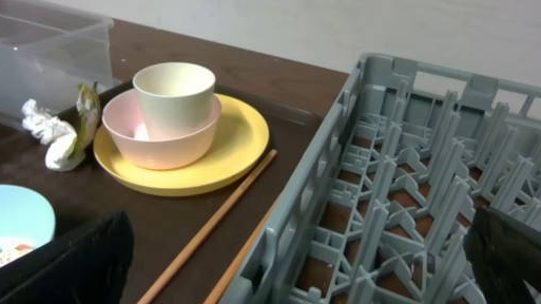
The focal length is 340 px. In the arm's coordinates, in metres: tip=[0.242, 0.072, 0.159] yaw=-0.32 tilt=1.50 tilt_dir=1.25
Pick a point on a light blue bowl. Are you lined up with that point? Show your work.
Light blue bowl: pixel (5, 210)
Where the gripper would land if lowered vertically: below the image
Gap right in the image: about -0.207 m
Gap up in the image: about 0.118 m
Image right, in the arm's axes = (cos(yaw), sin(yaw)) = (cos(-0.32), sin(-0.32)) = (0.949, -0.315)
Image up, in the arm's axes = (-sin(yaw), cos(yaw)) = (0.315, 0.949)
Move = gap right * image right + gap up * image up = -0.207 * (0.949, -0.315) + 0.118 * (0.315, 0.949) = (-0.159, 0.177) m
Goal = tip + move = (0.242, 0.072) + (-0.159, 0.177) = (0.083, 0.249) m
Distance to move = sqrt((-0.159)^2 + 0.177^2) = 0.238 m
Lined up (within 0.02 m)? 0.238 >= 0.02, so no
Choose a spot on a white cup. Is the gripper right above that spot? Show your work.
White cup: pixel (174, 86)
Where the gripper would land if lowered vertically: below the image
Gap right in the image: about -0.121 m
Gap up in the image: about 0.257 m
Image right, in the arm's axes = (cos(yaw), sin(yaw)) = (cos(-0.32), sin(-0.32)) = (0.949, -0.315)
Image up, in the arm's axes = (-sin(yaw), cos(yaw)) = (0.315, 0.949)
Move = gap right * image right + gap up * image up = -0.121 * (0.949, -0.315) + 0.257 * (0.315, 0.949) = (-0.034, 0.282) m
Goal = tip + move = (0.242, 0.072) + (-0.034, 0.282) = (0.208, 0.354) m
Distance to move = sqrt((-0.034)^2 + 0.282^2) = 0.284 m
Lined up (within 0.02 m)? 0.284 >= 0.02, so no
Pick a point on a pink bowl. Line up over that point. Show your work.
Pink bowl: pixel (167, 154)
Where the gripper would land if lowered vertically: below the image
Gap right in the image: about -0.114 m
Gap up in the image: about 0.202 m
Image right, in the arm's axes = (cos(yaw), sin(yaw)) = (cos(-0.32), sin(-0.32)) = (0.949, -0.315)
Image up, in the arm's axes = (-sin(yaw), cos(yaw)) = (0.315, 0.949)
Move = gap right * image right + gap up * image up = -0.114 * (0.949, -0.315) + 0.202 * (0.315, 0.949) = (-0.045, 0.228) m
Goal = tip + move = (0.242, 0.072) + (-0.045, 0.228) = (0.197, 0.300) m
Distance to move = sqrt((-0.045)^2 + 0.228^2) = 0.232 m
Lined up before the move (within 0.02 m)? 0.232 >= 0.02, so no
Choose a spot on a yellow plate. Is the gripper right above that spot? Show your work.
Yellow plate: pixel (232, 155)
Where the gripper would land if lowered vertically: below the image
Gap right in the image: about -0.059 m
Gap up in the image: about 0.241 m
Image right, in the arm's axes = (cos(yaw), sin(yaw)) = (cos(-0.32), sin(-0.32)) = (0.949, -0.315)
Image up, in the arm's axes = (-sin(yaw), cos(yaw)) = (0.315, 0.949)
Move = gap right * image right + gap up * image up = -0.059 * (0.949, -0.315) + 0.241 * (0.315, 0.949) = (0.020, 0.247) m
Goal = tip + move = (0.242, 0.072) + (0.020, 0.247) = (0.262, 0.319) m
Distance to move = sqrt(0.020^2 + 0.247^2) = 0.248 m
Lined up (within 0.02 m)? 0.248 >= 0.02, so no
